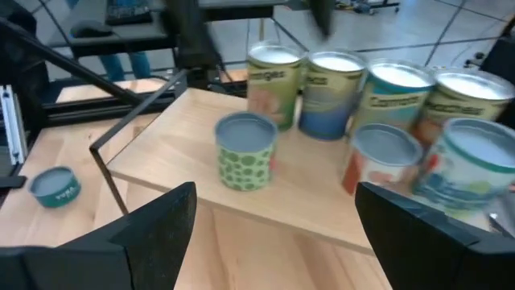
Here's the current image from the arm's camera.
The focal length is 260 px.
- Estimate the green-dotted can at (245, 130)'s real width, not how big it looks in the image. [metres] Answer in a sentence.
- From the image, the width of the green-dotted can at (245, 130) is estimated at 0.054 metres.
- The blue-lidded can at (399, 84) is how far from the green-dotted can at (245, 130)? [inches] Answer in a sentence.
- Measured point to point, the green-dotted can at (245, 130) and the blue-lidded can at (399, 84) are 6.2 inches apart.
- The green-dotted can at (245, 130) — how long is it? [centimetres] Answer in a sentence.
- The span of the green-dotted can at (245, 130) along its longest direction is 8.1 centimetres.
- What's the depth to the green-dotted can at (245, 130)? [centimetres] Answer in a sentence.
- The estimated depth of the green-dotted can at (245, 130) from the camera is 26.2 centimetres.
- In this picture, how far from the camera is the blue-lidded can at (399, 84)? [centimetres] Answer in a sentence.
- From the viewpoint of this photo, the blue-lidded can at (399, 84) is 25.5 centimetres away.
